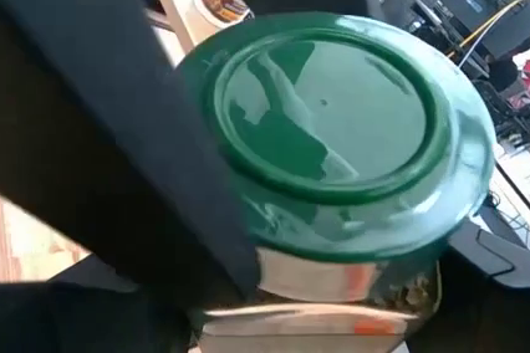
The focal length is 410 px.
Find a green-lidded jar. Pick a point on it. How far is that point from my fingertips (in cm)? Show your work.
Where the fingertips would meet: pixel (292, 199), depth ≈ 10.9 cm
Green-lidded jar: pixel (345, 112), depth ≈ 5.8 cm
Forward = object depth - fingertip depth = 5.8 - 10.9 = -5.1 cm
Right of the fingertips ≈ 0.3 cm
Down from the fingertips ≈ -2.1 cm
Total distance = sqrt(forward^2 + right^2 + down^2) = sqrt((-5.1)^2 + 0.3^2 + (-2.1)^2) = 5.5 cm
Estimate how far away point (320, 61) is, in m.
0.06
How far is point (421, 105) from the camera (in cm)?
6.0
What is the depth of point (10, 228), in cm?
27.6
